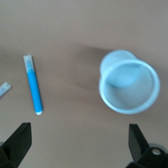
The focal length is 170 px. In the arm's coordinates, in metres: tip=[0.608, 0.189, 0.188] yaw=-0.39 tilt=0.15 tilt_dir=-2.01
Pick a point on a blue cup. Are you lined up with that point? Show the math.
Blue cup: pixel (129, 86)
Going straight down, the gripper lands at: (87, 72)
Error right in the picture ≈ 0.088 m
Error up in the picture ≈ -0.030 m
Picture right, in the arm's axes = (cos(yaw), sin(yaw)) = (cos(-0.39), sin(-0.39)) = (0.925, -0.380)
Picture up, in the arm's axes = (-sin(yaw), cos(yaw)) = (0.380, 0.925)
Move = error right × picture right + error up × picture up = 0.088 × (0.925, -0.380) + (-0.030) × (0.380, 0.925) = (0.070, -0.061) m
Goal = tip + move = (0.608, 0.189) + (0.070, -0.061) = (0.678, 0.128) m
Distance to move = √(0.070² + (-0.061)²) = 0.093 m
Lined up (within 0.02 m)? 0.093 ≥ 0.02, so no
